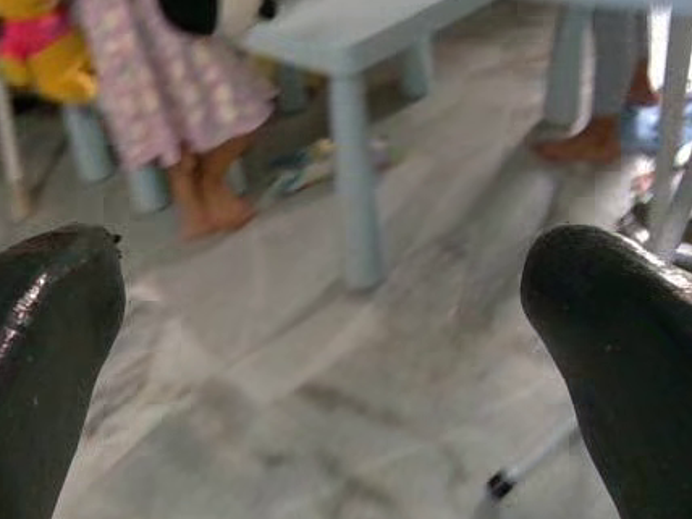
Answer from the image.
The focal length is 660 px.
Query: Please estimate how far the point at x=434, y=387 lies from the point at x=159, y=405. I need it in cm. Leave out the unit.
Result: 44.3
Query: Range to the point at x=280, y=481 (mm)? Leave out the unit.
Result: 958
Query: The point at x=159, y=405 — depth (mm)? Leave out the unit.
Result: 1071
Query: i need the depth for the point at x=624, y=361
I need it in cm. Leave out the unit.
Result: 8.4
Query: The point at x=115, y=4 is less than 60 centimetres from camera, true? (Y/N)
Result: N
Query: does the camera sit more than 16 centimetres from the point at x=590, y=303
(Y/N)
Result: N
